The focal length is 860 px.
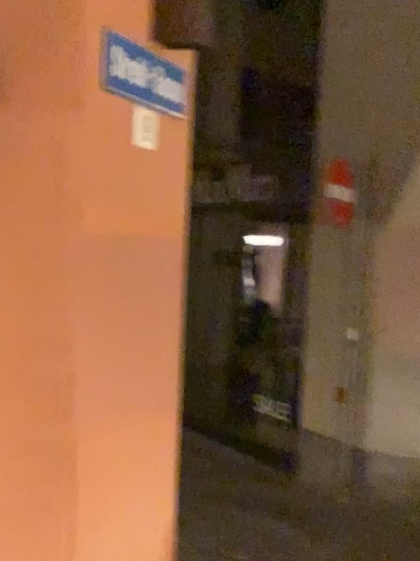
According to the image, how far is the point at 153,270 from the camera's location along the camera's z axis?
3.36m

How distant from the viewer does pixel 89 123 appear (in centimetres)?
293

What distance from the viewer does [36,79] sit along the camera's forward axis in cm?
297

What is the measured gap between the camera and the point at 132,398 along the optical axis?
3.29 meters

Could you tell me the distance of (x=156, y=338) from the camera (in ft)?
11.4

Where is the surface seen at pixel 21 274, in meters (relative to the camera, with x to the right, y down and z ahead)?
(-0.67, -0.02, 3.02)

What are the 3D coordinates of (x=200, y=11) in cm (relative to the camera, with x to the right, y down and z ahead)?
(-4, -108, 347)

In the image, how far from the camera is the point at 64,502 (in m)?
2.97

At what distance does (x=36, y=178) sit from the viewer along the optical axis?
2.98 m

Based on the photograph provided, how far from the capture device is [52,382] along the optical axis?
296 cm

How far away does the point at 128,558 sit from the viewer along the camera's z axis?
3.33 m
